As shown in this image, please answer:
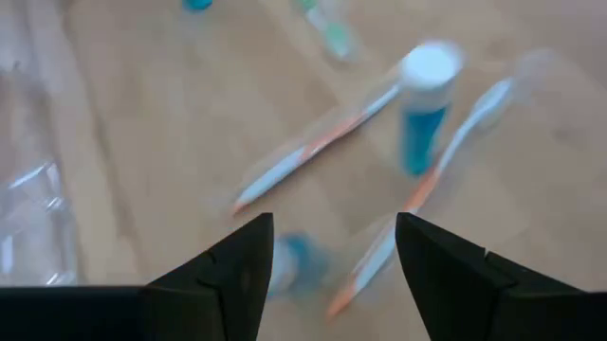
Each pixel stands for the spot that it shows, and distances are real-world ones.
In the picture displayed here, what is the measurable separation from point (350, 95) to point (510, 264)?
0.18m

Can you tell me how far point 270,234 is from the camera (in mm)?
96

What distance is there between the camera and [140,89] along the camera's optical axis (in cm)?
28.4

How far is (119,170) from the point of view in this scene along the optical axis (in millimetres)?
258

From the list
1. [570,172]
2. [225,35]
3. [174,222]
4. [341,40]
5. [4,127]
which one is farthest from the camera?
[4,127]

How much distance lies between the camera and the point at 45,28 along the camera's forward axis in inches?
13.84

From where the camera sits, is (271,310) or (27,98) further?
(27,98)

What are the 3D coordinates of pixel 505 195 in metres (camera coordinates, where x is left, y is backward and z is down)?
(-0.122, -0.185, 0.014)

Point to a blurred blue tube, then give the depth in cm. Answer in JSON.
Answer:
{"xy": [303, 260], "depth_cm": 19.9}

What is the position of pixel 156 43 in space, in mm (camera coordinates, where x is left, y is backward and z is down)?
(146, -301, -128)

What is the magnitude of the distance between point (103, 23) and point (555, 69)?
419mm

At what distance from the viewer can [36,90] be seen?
0.32 m

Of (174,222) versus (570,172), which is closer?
(570,172)

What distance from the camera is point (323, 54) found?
25.1 cm

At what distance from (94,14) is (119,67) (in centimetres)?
9.9

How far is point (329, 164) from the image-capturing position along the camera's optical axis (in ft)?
0.71

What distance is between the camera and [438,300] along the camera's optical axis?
3.11 inches

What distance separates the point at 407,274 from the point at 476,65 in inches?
7.34
